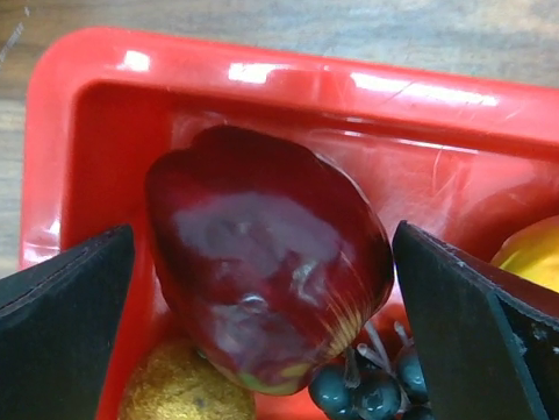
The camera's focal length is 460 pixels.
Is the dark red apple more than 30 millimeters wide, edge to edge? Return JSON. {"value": true}
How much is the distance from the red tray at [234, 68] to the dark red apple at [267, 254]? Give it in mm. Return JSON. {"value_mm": 49}
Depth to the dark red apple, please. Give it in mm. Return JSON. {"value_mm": 122}
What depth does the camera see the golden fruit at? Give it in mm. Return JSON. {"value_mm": 166}
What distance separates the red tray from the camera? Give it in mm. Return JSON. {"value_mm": 115}
